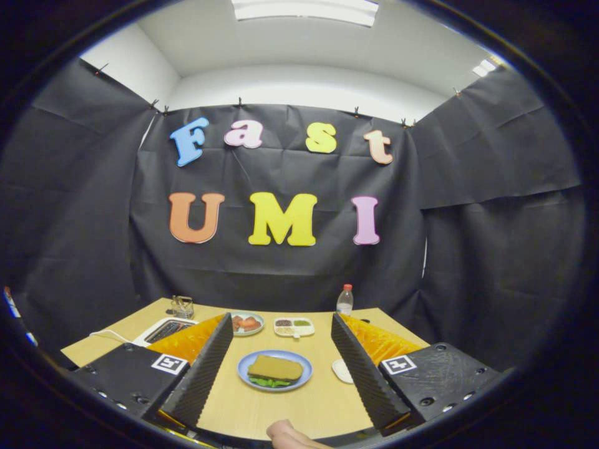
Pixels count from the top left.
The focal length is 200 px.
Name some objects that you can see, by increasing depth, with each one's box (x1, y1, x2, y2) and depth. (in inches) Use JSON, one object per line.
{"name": "sandwich", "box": [248, 355, 303, 388], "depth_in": 15.3}
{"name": "blue plate", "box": [238, 350, 313, 392], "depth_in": 16.5}
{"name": "white divided tray", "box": [273, 317, 315, 339], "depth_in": 27.1}
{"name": "plastic bottle", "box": [336, 284, 353, 316], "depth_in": 27.6}
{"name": "plate of red food", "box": [231, 311, 265, 336], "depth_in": 27.7}
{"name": "orange letter", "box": [169, 193, 225, 243], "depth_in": 39.4}
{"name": "blue letter", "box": [170, 117, 209, 167], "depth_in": 40.0}
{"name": "pink letter", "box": [225, 120, 263, 148], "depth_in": 41.9}
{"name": "yellow letter", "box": [248, 192, 318, 246], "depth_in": 42.6}
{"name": "pink letter", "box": [351, 196, 379, 245], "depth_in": 42.8}
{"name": "yellow letter", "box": [306, 122, 336, 153], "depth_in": 43.3}
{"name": "orange letter", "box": [363, 130, 393, 165], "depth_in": 43.9}

